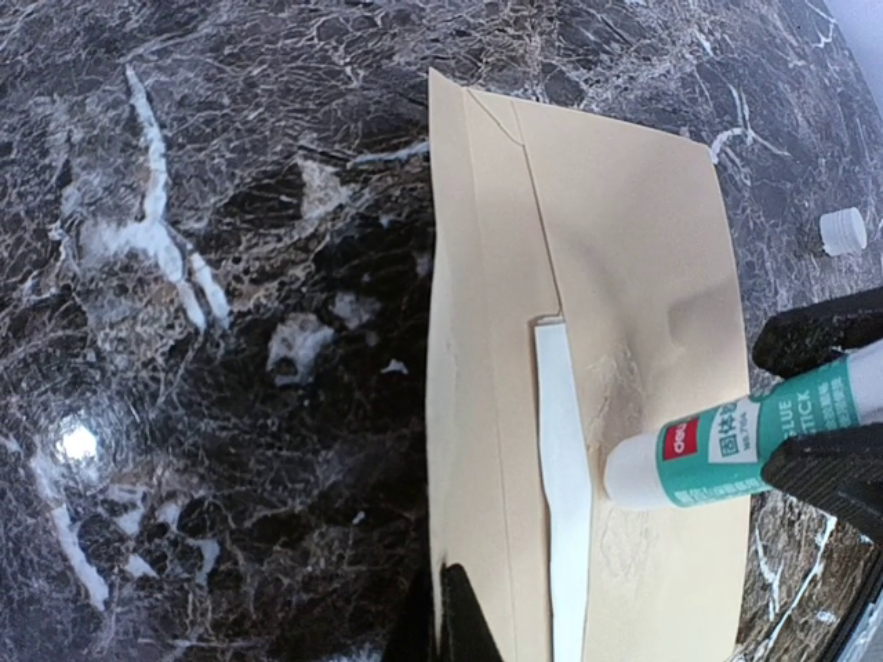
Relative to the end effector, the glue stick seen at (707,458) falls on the right.
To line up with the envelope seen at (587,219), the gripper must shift right.
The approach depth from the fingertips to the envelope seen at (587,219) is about seven centimetres.
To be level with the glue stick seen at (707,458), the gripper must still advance one centimetre.
